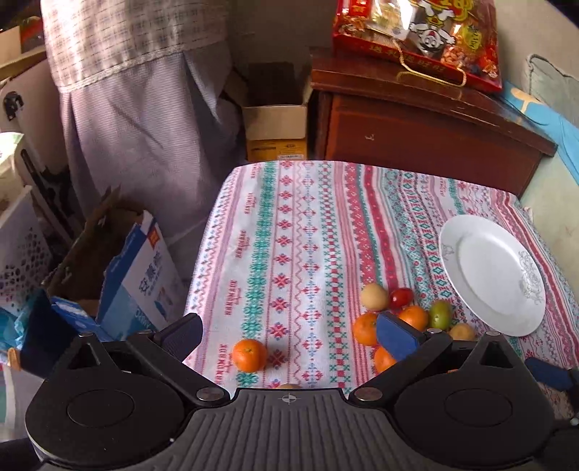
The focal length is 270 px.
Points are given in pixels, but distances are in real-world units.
Straight-line distance, point [298, 112] to point [256, 352]: 43.7 centimeters.
The depth of point [77, 113] is 31.8 centimeters.
The image puts point [218, 308] at a depth of 25.7 centimeters.
As far as I can tell, point [298, 112] is 47.1 centimeters from the camera.
